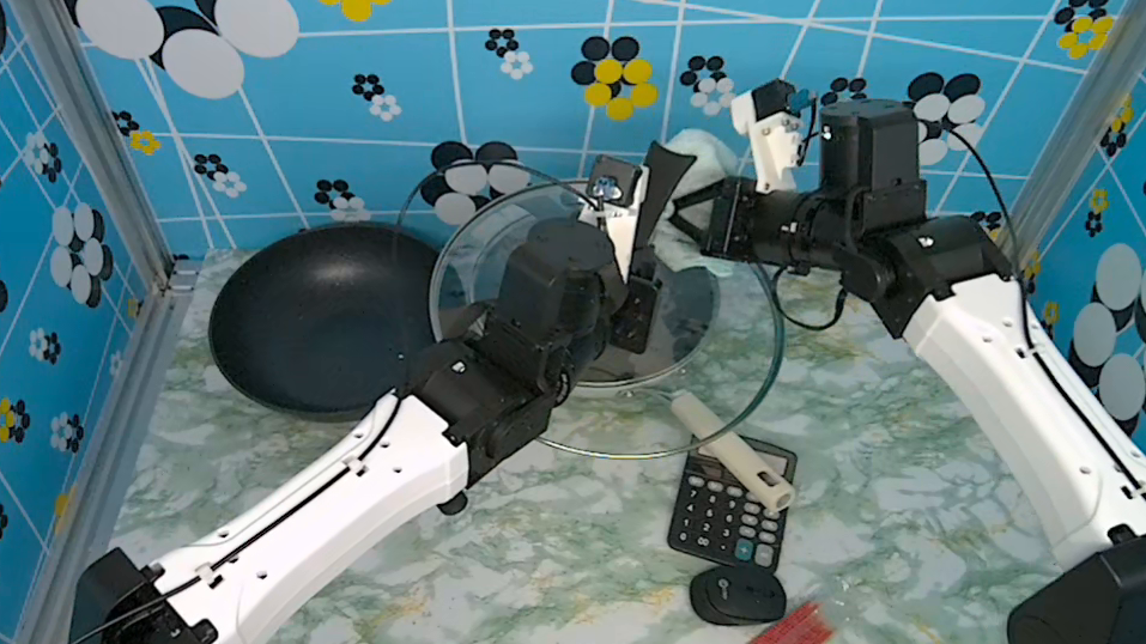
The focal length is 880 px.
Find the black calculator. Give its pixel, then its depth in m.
(721, 496), 0.975 m
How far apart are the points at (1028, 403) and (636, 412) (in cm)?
58.5
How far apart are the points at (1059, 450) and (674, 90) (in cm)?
68.6
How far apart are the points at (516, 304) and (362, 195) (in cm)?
70.5
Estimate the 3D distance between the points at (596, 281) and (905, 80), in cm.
69.9
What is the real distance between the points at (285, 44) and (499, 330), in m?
0.615
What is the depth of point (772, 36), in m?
1.008
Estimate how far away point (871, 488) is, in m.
1.007
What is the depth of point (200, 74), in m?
1.041
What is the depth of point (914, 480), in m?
1.015
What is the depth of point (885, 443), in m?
1.046
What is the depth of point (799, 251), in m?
0.681
